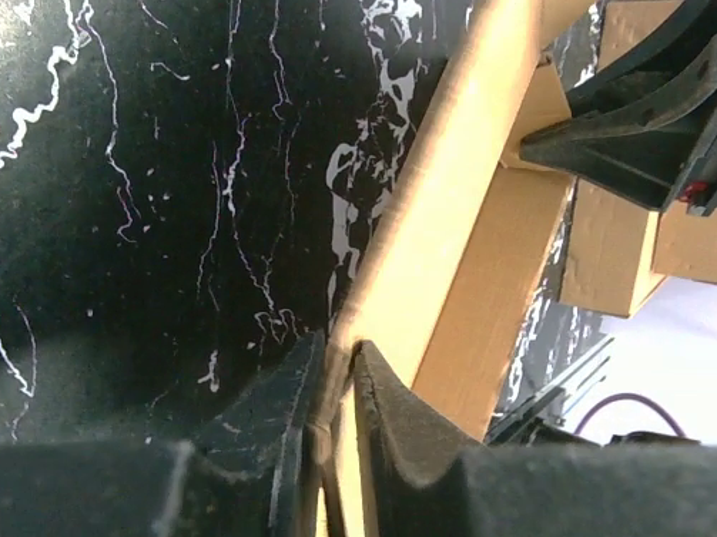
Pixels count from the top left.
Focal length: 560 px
[request] what depth is the surface at (241, 351) at
[reply] approx. 21.0 cm
[request] Give me the depth of the surface at (147, 373).
[reply] approx. 17.7 cm
[request] Estimate the distance that separates the surface at (241, 351) and the surface at (394, 103).
[reply] approx. 12.9 cm
[request] Please tell me the depth of the surface at (575, 393) as seen from the camera.
[reply] approx. 66.5 cm
[request] What's the distance to the surface at (248, 165) from the camera position?
[reply] approx. 19.4 cm
[request] Say the depth of the surface at (394, 103).
[reply] approx. 25.4 cm
[request] Depth to the surface at (254, 294), please.
[reply] approx. 20.8 cm
